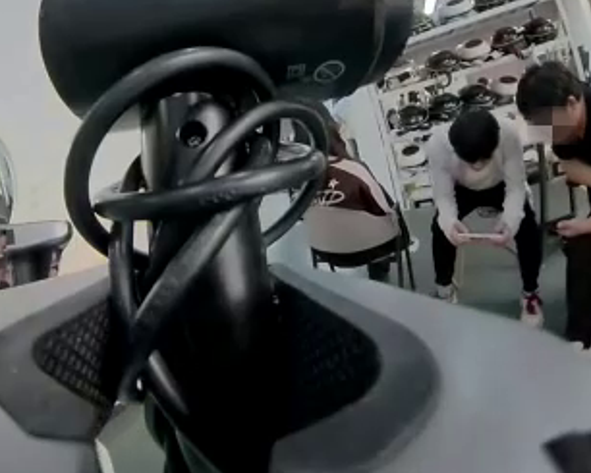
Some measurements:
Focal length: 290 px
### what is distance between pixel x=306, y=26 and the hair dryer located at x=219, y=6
1.3 in

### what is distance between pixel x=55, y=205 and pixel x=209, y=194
51.6 in

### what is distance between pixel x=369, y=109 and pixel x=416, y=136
21.4 in

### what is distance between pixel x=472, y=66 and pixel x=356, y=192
83.3 in

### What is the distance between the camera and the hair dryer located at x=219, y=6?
2.9 in

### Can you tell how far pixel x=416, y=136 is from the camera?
110.6 in

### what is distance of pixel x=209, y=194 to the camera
3.1 in

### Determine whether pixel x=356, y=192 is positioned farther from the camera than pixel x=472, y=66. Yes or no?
no

